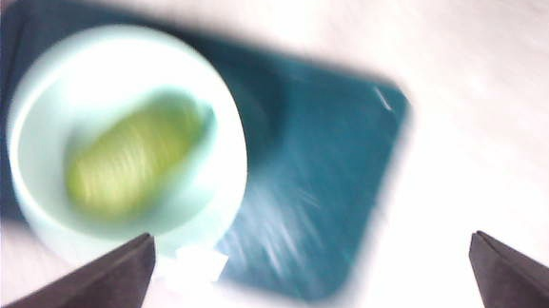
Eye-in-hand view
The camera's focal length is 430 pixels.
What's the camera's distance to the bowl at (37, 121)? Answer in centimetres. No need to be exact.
I'd estimate 22 centimetres.
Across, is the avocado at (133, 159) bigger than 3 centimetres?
Yep
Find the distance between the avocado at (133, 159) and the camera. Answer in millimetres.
It's roughly 228 millimetres from the lens.
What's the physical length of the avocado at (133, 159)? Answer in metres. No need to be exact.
My estimate is 0.09 metres.
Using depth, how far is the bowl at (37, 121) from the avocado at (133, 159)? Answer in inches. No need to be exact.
~2 inches
